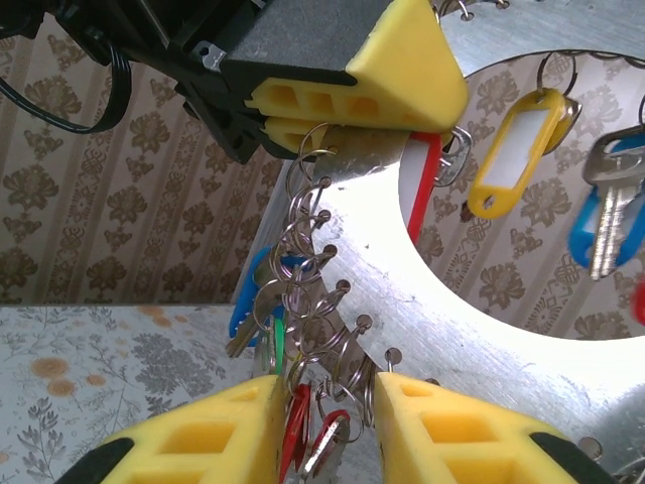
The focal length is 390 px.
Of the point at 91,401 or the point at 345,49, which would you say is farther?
the point at 91,401

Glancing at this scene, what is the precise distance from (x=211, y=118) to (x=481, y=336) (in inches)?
4.49

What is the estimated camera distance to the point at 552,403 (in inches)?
3.42

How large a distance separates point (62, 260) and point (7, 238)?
86 mm

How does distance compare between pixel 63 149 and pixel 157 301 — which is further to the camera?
pixel 157 301

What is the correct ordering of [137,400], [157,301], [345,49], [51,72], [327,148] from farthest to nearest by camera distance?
1. [157,301]
2. [51,72]
3. [137,400]
4. [327,148]
5. [345,49]

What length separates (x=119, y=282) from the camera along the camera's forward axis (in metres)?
0.743

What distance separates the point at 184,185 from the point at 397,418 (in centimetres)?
75.1

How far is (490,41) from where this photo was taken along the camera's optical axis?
0.125 m

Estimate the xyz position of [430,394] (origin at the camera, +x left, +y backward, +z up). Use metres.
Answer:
(-0.021, -0.077, -0.030)

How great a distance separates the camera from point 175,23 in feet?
0.390

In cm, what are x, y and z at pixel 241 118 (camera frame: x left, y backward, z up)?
(3.0, -14.0, 4.4)

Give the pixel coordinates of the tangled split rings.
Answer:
(302,251)

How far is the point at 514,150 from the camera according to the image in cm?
13.1

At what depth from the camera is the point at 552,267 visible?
1.817 feet

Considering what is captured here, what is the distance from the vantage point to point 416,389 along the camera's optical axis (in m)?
0.080

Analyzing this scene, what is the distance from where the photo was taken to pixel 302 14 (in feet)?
0.355

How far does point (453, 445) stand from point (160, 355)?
24.02 inches
